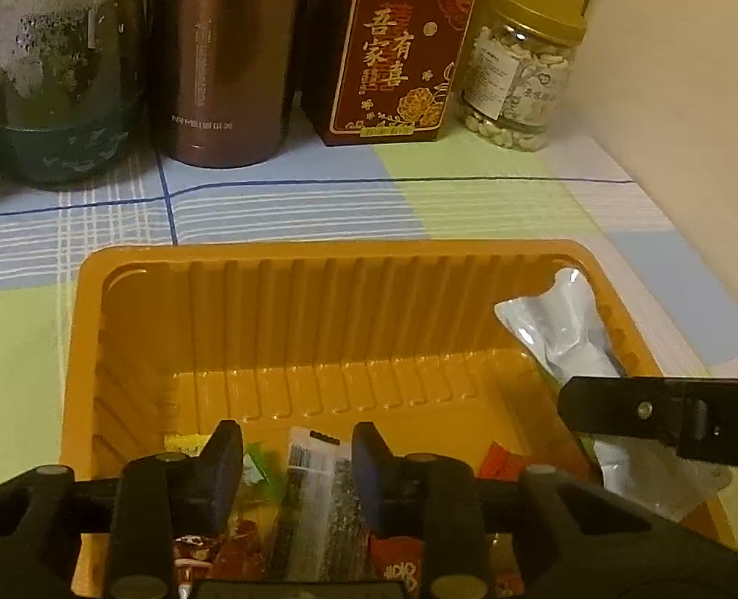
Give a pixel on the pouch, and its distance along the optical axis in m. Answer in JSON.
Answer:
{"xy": [570, 329], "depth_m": 0.195}

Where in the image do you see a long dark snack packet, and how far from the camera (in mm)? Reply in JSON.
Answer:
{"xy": [314, 497], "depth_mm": 215}

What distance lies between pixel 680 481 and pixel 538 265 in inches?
6.08

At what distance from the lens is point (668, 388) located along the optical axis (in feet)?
0.452

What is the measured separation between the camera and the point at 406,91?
1.366ft

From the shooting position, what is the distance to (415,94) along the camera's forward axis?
1.389 feet

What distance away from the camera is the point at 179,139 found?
36.7 centimetres

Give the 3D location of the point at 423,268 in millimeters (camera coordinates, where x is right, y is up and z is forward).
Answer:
(27, 15, 272)

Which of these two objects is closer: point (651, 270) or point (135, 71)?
point (135, 71)

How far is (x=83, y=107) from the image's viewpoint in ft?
0.972

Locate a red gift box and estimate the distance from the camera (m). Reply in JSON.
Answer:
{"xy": [395, 51], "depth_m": 0.383}

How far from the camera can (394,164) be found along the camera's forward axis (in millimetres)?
436

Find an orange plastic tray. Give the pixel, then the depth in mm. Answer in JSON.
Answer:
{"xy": [139, 365], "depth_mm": 237}

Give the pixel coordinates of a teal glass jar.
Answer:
(58,66)

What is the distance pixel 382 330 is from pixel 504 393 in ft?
0.271

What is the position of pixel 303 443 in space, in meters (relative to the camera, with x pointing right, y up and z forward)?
(-0.028, -0.063, 0.233)

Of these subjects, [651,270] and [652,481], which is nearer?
[652,481]

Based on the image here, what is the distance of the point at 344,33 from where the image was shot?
0.358m

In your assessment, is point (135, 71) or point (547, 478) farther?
point (135, 71)

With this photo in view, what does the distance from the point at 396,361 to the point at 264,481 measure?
0.358 ft

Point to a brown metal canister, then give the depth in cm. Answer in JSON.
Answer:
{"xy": [230, 29], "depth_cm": 31.5}

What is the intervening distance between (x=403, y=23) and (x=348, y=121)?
0.092m

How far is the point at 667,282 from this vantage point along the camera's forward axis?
424 mm
